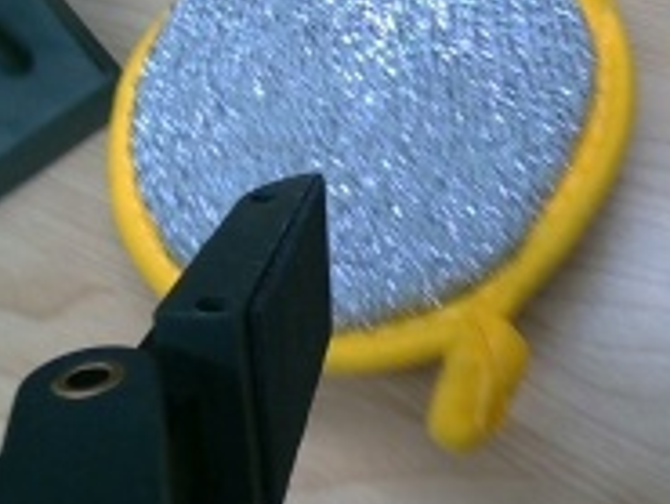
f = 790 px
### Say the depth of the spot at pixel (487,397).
134 mm

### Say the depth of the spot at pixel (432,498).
161 mm

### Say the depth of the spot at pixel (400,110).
157 mm

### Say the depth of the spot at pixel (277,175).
160 mm

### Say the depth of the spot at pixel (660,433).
152 mm

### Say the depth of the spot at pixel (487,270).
145 mm

